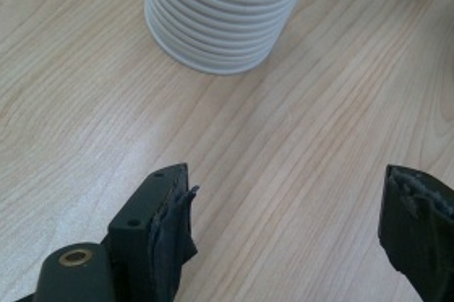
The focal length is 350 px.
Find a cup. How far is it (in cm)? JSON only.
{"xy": [216, 26], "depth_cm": 15.3}
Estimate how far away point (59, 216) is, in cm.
14.0
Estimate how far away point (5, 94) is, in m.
0.149
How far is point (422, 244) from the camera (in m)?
0.084
